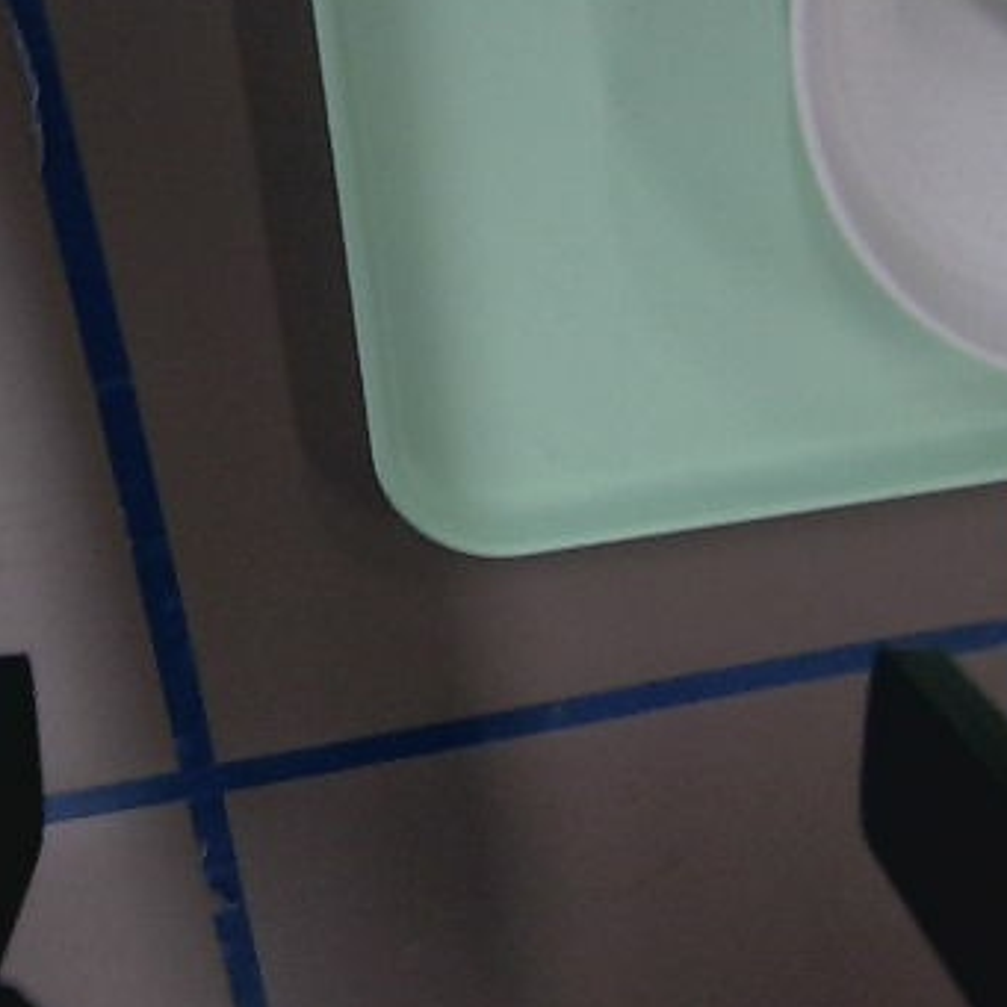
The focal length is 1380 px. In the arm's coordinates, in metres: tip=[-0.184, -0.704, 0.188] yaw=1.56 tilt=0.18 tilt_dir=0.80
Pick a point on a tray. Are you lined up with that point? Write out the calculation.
Tray: at (624, 329)
Spot straight below the gripper: (313, 278)
Gap right in the image: about 0.076 m
Gap up in the image: about -0.017 m
Image right, in the arm's axes = (cos(yaw), sin(yaw)) = (cos(1.56), sin(1.56)) = (0.011, 1.000)
Image up, in the arm's axes = (-sin(yaw), cos(yaw)) = (-1.000, 0.011)
Move = gap right * image right + gap up * image up = 0.076 * (0.011, 1.000) + (-0.017) * (-1.000, 0.011) = (0.018, 0.076) m
Target = tip + move = (-0.184, -0.704) + (0.018, 0.076) = (-0.166, -0.628) m
Length of the move = sqrt(0.018^2 + 0.076^2) = 0.078 m
Lined up (within 0.02 m)? 0.078 >= 0.02, so no
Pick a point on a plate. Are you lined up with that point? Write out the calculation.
Plate: at (990, 184)
Spot straight below the gripper: (313, 278)
Gap right in the image: about 0.168 m
Gap up in the image: about 0.015 m
Image right, in the arm's axes = (cos(yaw), sin(yaw)) = (cos(1.56), sin(1.56)) = (0.011, 1.000)
Image up, in the arm's axes = (-sin(yaw), cos(yaw)) = (-1.000, 0.011)
Move = gap right * image right + gap up * image up = 0.168 * (0.011, 1.000) + 0.015 * (-1.000, 0.011) = (-0.013, 0.168) m
Target = tip + move = (-0.184, -0.704) + (-0.013, 0.168) = (-0.197, -0.536) m
Length of the move = sqrt((-0.013)^2 + 0.168^2) = 0.169 m
Lined up (within 0.02 m)? 0.169 >= 0.02, so no
